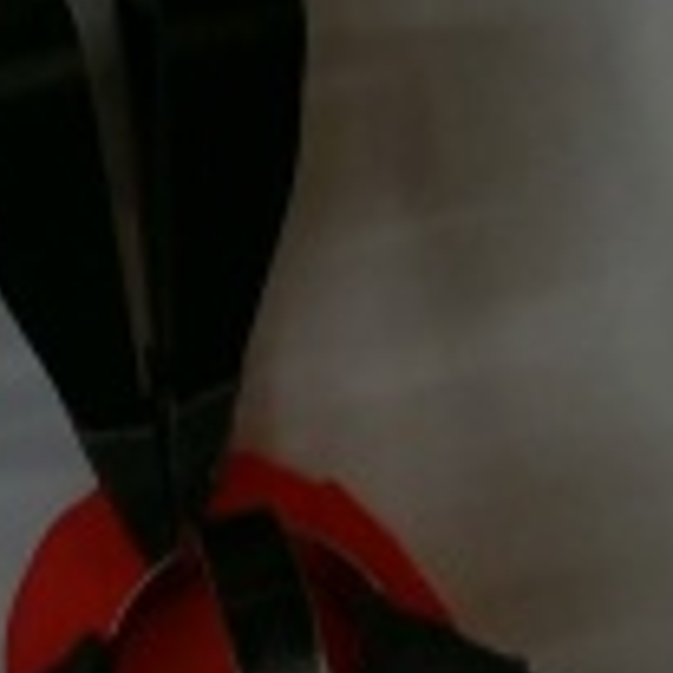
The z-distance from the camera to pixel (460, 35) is 24.9 centimetres.
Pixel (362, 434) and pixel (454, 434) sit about 2.0 centimetres from each other.
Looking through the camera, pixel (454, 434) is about 22.7 centimetres away.
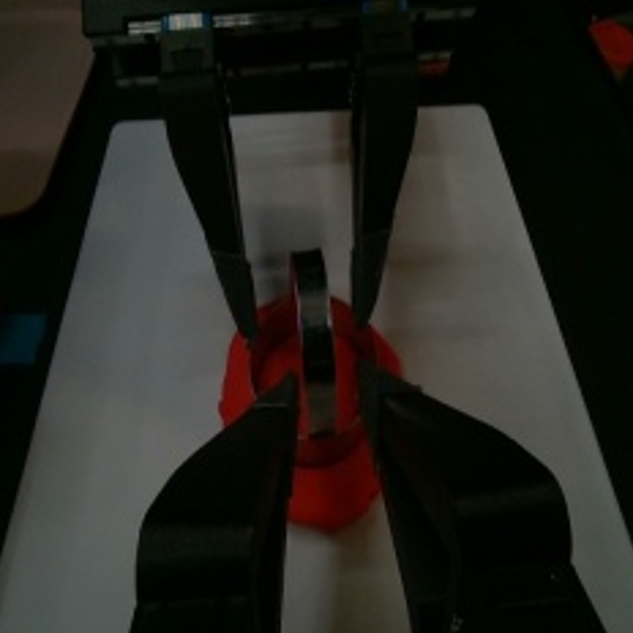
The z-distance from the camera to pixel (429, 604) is 9.9 centimetres.
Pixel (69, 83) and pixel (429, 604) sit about 40.0 centimetres from each other.
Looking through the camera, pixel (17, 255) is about 27.2 centimetres away.
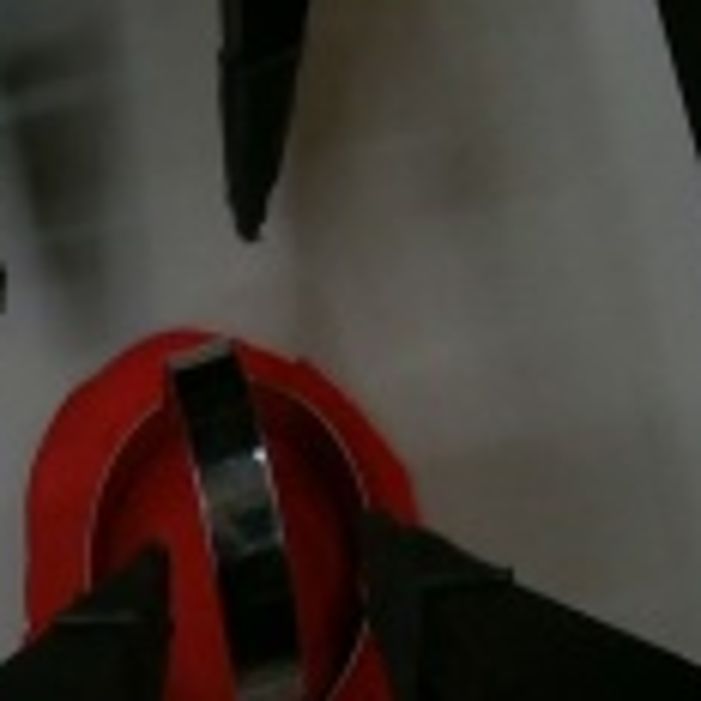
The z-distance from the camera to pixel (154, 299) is 23.9 centimetres.
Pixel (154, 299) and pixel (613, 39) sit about 13.7 centimetres from each other.
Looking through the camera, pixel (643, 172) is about 26.4 centimetres away.
